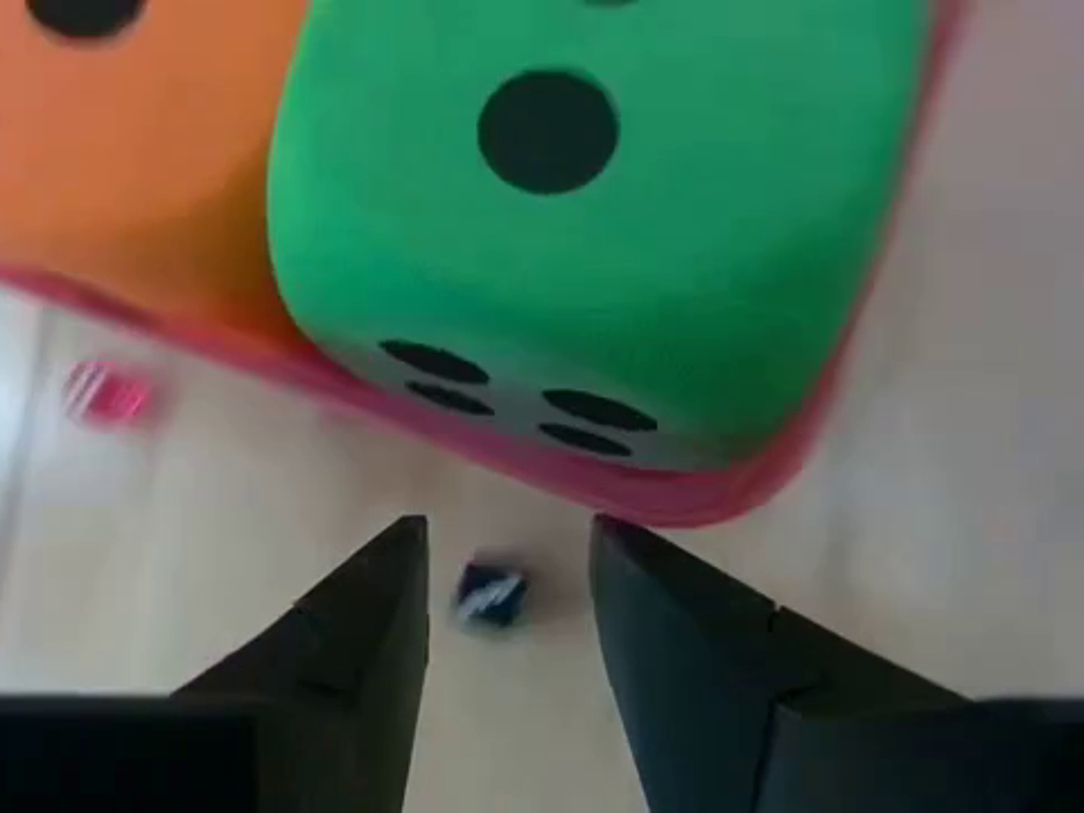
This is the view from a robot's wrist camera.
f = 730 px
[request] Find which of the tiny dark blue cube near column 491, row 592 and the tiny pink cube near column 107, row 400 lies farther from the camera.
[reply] tiny pink cube
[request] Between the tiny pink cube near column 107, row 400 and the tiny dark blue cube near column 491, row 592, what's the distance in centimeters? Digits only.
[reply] 11.7
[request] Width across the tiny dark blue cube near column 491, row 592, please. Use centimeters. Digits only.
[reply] 1.5
